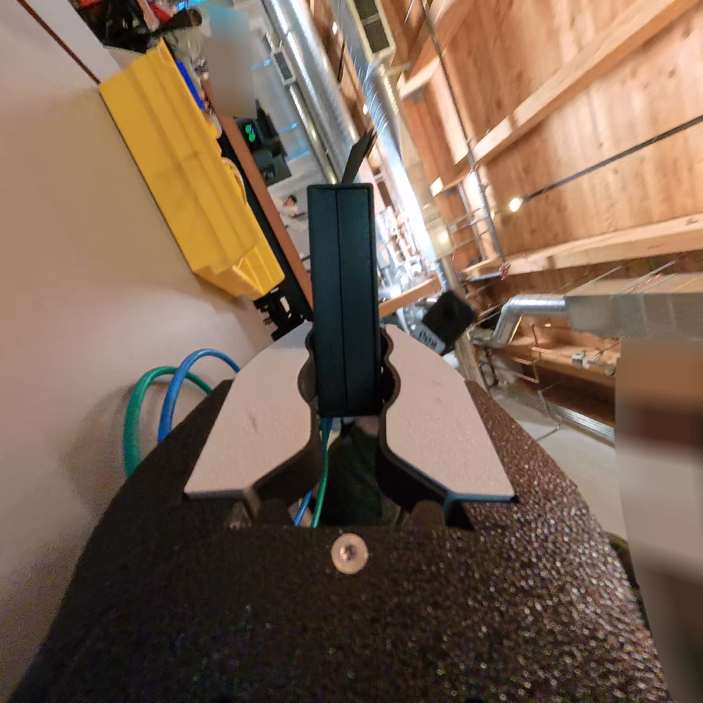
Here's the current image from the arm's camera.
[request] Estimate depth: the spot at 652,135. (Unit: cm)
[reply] 200.3 centimeters
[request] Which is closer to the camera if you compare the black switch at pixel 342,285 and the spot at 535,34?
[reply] the black switch at pixel 342,285
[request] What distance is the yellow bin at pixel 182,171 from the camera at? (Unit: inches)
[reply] 15.1 inches
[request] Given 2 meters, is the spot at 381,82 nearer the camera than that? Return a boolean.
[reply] false
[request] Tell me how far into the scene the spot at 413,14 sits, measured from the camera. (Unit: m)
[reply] 3.398 meters
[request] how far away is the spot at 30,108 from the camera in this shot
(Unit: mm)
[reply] 217 millimeters
